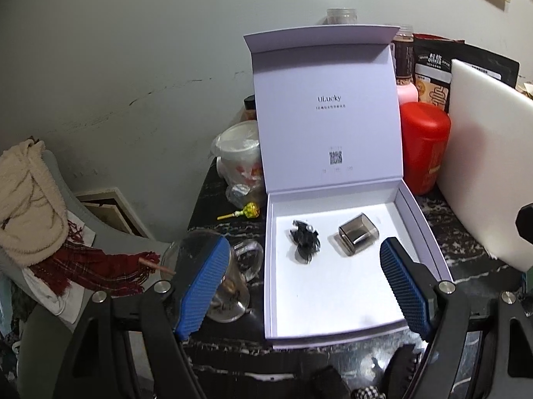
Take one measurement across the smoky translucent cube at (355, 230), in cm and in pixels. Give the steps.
Real size ≈ 4.0 cm
Edge pixels: (349, 220), (364, 244)
Size in the image = √((364 − 349)² + (244 − 220)²) = 28 px
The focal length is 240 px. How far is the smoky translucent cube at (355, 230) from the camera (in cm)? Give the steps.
Distance = focal length × real size ÷ size in the image = 240 × 4.0 ÷ 28 = 34.3 cm
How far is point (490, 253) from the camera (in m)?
0.290
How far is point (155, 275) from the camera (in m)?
0.609
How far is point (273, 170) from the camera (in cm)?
36.6
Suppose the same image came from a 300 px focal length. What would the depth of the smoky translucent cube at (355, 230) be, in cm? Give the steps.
Distance = focal length × real size ÷ size in the image = 300 × 4.0 ÷ 28 = 42.9 cm
